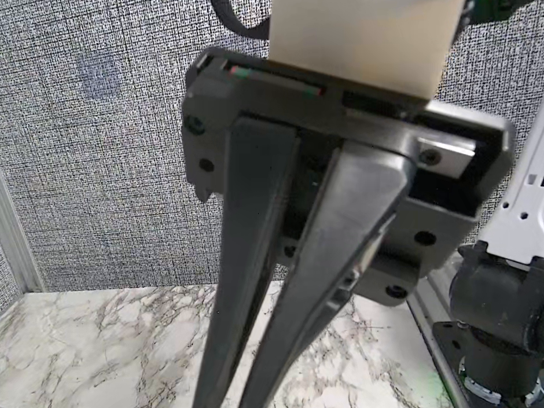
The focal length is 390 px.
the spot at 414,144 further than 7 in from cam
No.
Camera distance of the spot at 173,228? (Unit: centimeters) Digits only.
72.9
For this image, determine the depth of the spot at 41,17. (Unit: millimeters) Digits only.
613
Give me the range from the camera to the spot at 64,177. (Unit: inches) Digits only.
27.5
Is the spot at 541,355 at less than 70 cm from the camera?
Yes.
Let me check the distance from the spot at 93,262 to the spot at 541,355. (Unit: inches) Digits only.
28.4
